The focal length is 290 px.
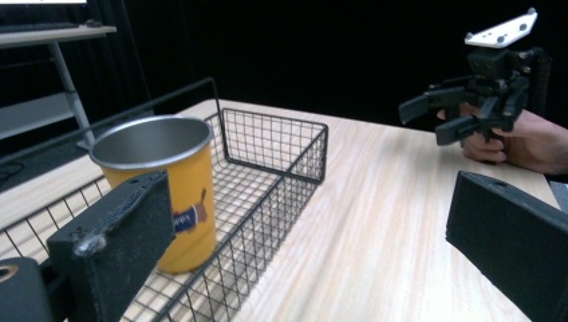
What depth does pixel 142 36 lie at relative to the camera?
141.4cm

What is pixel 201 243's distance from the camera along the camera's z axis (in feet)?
0.788

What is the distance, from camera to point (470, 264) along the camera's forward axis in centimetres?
25.2

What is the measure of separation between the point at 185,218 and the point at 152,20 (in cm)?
146.4

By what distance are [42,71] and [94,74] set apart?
1.210 ft

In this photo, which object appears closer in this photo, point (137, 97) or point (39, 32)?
point (39, 32)

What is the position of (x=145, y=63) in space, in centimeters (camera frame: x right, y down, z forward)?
(-71.0, -49.8, 148.1)

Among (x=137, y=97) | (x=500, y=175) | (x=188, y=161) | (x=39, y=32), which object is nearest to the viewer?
(x=188, y=161)

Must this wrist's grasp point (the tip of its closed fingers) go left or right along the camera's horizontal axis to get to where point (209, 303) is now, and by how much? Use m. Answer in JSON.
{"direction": "left", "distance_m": 0.062}

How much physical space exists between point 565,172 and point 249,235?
0.398 metres

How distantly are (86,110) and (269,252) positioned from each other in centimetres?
238.1

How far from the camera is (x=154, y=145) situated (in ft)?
0.829

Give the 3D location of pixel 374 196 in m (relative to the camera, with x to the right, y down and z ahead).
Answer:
(0.105, 0.041, 0.339)

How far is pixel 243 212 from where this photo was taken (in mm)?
316

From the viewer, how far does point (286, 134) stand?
1.601 feet

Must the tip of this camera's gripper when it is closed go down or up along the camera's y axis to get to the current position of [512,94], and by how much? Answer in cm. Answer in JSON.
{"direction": "up", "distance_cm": 8.0}

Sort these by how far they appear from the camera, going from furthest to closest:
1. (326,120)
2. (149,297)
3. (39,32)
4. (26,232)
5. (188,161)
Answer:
(39,32)
(326,120)
(26,232)
(149,297)
(188,161)

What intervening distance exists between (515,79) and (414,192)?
0.555ft

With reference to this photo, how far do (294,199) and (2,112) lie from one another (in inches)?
77.01

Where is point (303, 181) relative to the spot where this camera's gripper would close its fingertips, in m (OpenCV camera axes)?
(0.015, 0.019, 0.253)

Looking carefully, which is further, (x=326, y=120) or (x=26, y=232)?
(x=326, y=120)

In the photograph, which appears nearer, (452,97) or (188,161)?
(188,161)

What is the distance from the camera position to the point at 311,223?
303mm

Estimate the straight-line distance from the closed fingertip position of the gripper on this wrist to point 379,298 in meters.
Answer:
0.164

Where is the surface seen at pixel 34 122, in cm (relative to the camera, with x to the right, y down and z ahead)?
(-144.3, -22.1, 166.5)

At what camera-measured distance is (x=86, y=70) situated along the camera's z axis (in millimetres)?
2040

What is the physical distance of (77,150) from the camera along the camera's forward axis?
1.947m
